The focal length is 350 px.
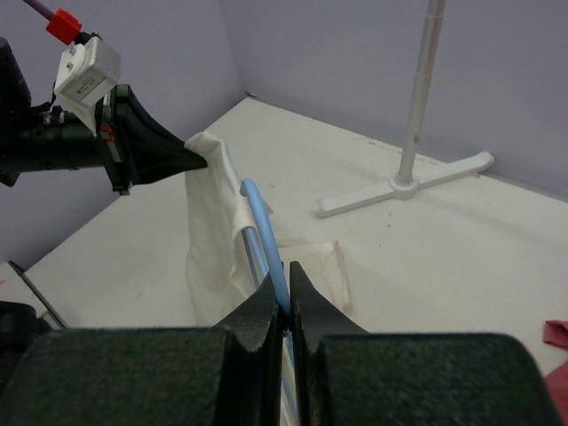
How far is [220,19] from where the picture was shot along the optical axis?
2.955 ft

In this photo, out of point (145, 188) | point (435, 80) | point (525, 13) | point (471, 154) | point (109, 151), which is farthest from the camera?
point (145, 188)

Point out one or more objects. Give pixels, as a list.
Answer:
- shirt (214, 231)

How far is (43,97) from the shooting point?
26.06 inches

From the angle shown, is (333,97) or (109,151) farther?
(333,97)

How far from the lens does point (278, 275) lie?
11.9 centimetres

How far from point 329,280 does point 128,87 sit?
0.417 meters

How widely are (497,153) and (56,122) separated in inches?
28.55

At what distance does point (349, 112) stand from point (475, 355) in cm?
87.4

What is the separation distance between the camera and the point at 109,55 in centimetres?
28.4

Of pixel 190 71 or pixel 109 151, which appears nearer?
pixel 109 151

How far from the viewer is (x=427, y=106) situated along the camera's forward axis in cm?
71.3

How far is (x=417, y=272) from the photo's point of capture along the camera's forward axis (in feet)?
1.914

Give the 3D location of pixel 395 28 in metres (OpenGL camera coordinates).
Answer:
(0.194, 0.353, -0.643)

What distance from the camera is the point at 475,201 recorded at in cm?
65.6

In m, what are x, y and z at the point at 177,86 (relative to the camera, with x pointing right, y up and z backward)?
(-0.289, 0.334, -0.879)

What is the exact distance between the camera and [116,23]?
711 millimetres

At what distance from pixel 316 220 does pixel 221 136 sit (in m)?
0.392
